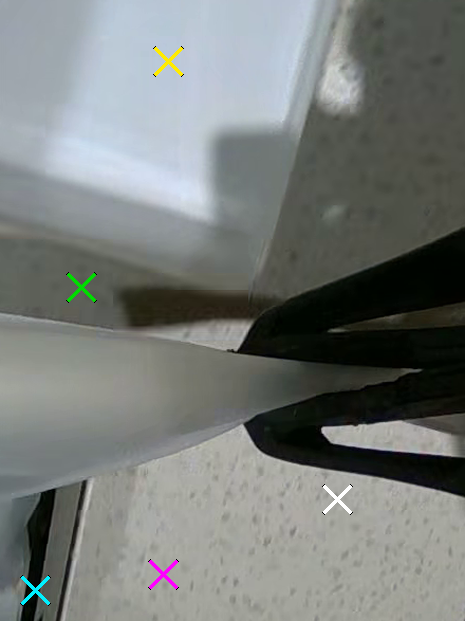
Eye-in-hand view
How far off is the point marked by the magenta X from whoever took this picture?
11.3 inches
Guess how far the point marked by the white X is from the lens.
10.8 inches
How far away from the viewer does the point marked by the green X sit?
10.7 inches
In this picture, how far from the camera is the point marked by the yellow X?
10.3 inches
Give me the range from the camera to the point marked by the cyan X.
9.4 inches
